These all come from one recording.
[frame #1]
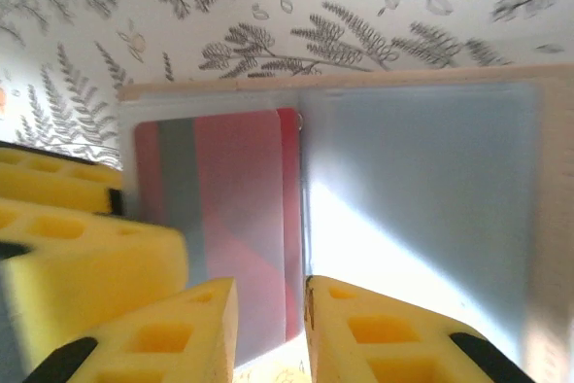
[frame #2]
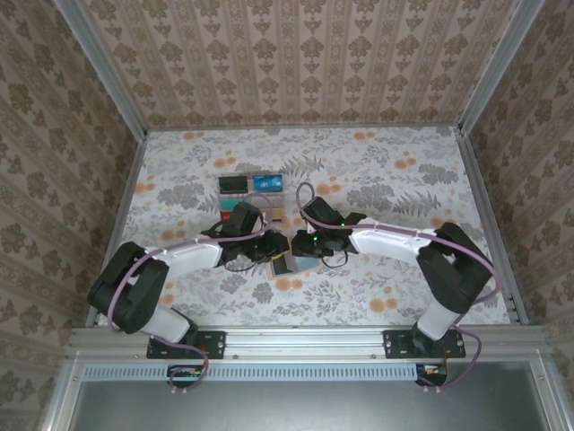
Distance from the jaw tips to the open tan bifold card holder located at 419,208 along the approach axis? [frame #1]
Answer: 0.9 inches
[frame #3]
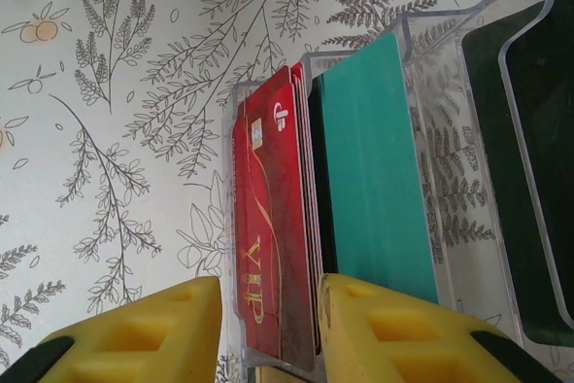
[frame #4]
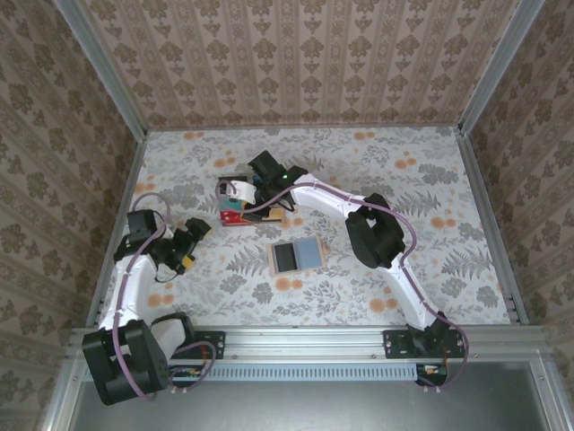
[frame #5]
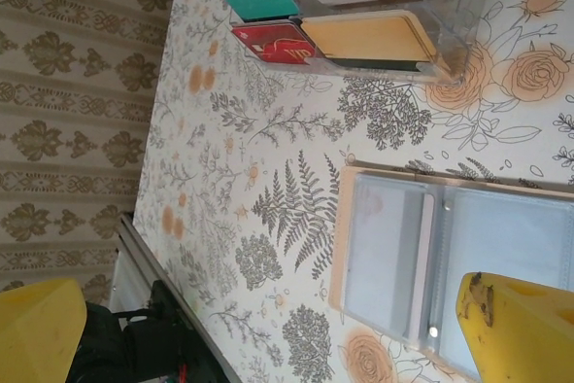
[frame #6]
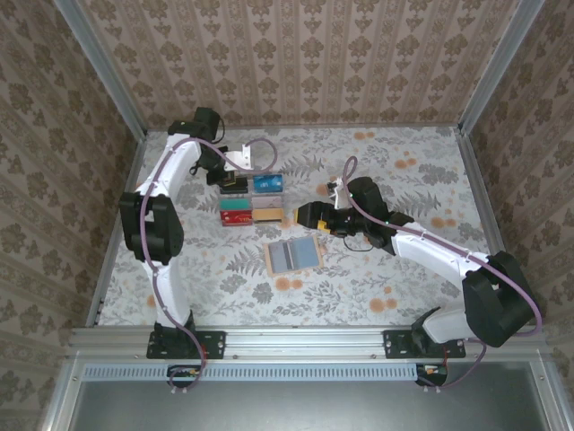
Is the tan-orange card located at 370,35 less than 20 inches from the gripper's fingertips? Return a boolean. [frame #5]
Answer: True
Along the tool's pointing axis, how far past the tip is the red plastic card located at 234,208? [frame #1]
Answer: 0.9 inches
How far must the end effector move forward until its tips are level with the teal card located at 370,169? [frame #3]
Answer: 1.1 inches
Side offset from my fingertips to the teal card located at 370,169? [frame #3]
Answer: Right: 1.2 inches
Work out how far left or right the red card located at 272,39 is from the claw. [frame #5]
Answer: Right: 0.2 inches
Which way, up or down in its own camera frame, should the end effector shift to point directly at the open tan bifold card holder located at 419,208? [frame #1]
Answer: Up
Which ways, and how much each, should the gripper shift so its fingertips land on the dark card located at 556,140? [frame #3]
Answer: Right: 2.7 inches; up: 1.4 inches; forward: 0.5 inches
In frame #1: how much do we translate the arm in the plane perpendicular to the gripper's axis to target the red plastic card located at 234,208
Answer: Left: 0.4 inches; up: 0.4 inches
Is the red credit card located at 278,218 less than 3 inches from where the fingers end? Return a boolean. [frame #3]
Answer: True
